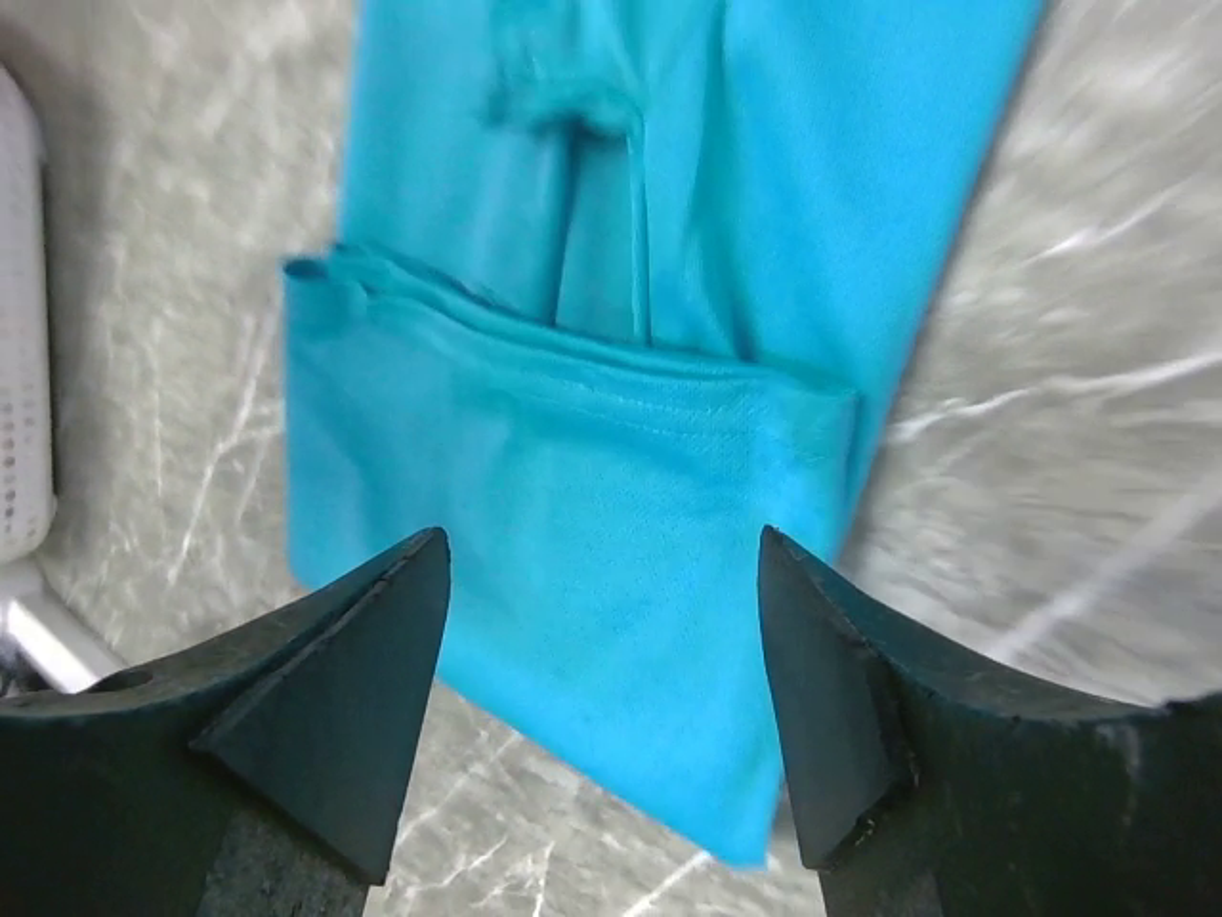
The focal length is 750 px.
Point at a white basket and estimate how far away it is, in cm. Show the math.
Position in the image: (27, 497)
Edges: (27, 104), (27, 553)
Size in pixels = 553 - 104 = 449 px
True size ≈ 27.0 cm
Distance = focal length × true size / size in pixels = 750 × 27.0 / 449 = 45.1 cm
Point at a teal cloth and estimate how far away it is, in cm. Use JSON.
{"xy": [604, 325], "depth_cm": 23.6}
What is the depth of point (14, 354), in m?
0.424
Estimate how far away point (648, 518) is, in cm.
22.9
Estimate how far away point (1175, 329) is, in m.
0.169
